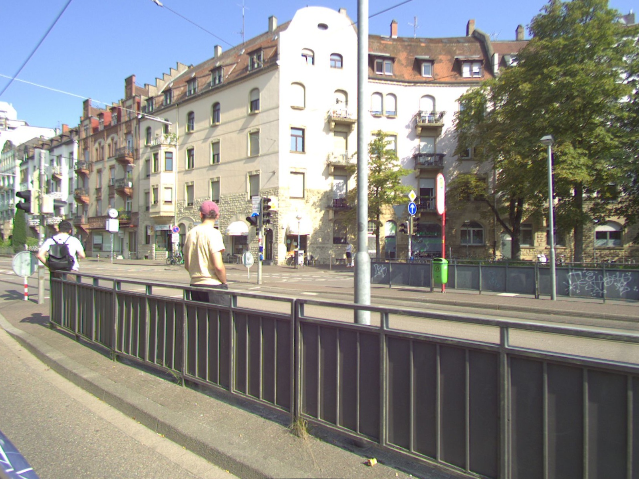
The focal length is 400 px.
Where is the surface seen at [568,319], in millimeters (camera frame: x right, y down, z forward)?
(5122, 1598, 8357)

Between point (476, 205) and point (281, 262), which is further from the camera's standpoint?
point (476, 205)

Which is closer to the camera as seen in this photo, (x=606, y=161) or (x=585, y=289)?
(x=585, y=289)

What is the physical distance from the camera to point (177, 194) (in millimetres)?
38524

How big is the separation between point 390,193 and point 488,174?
10.1 meters

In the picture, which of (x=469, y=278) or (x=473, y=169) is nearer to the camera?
(x=469, y=278)

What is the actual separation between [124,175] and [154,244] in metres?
10.4

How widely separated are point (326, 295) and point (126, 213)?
128 feet

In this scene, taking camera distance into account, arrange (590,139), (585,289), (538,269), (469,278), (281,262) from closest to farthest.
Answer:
(585,289)
(469,278)
(538,269)
(590,139)
(281,262)

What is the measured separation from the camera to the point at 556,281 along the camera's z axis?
10.2 m

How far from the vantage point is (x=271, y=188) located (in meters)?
30.7

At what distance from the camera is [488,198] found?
1171 inches

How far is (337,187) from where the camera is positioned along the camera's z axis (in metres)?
32.3

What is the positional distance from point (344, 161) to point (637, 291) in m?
24.7

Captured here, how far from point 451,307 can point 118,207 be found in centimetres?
4500

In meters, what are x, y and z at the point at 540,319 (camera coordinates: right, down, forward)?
(4.65, 1.63, 8.53)

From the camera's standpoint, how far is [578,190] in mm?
19275

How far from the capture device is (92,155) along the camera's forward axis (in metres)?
50.4

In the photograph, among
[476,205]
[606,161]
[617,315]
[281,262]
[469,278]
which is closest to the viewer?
[617,315]

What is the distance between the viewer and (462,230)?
3387 centimetres

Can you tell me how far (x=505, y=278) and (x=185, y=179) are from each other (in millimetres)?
32819

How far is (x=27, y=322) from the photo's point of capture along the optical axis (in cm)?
755

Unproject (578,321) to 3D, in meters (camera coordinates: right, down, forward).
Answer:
(5.14, 1.59, 8.09)
